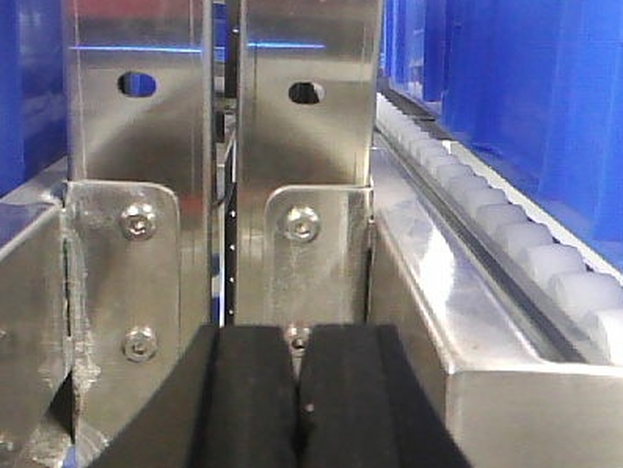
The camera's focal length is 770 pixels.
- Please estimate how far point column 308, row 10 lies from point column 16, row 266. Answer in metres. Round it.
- Roughly 0.12 metres.
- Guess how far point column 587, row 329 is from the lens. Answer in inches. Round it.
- Roughly 12 inches.
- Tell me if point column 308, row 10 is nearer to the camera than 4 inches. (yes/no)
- No.
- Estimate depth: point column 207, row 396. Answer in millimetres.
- Roughly 92 millimetres.
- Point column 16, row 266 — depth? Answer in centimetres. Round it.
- Roughly 23 centimetres.
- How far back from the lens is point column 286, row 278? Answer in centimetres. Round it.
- Roughly 27 centimetres.
